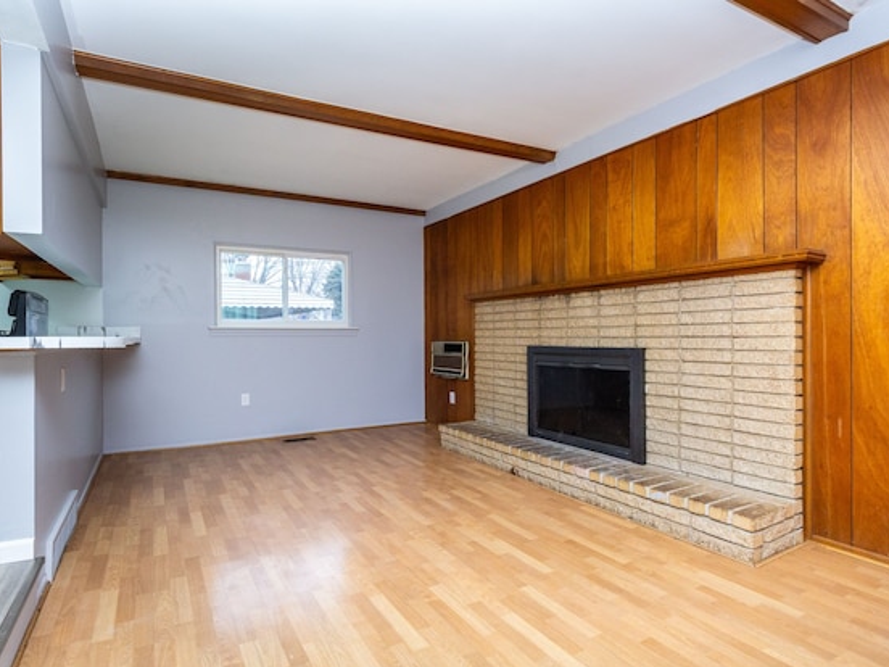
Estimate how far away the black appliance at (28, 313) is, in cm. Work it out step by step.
Edges: (28, 290), (28, 336)
True size ≈ 21.6 cm
Size in pixels = 336 - 290 = 46 px
Focal length ≈ 490 px
Distance = focal length × true size / size in pixels = 490 × 21.6 / 46 = 230.1 cm
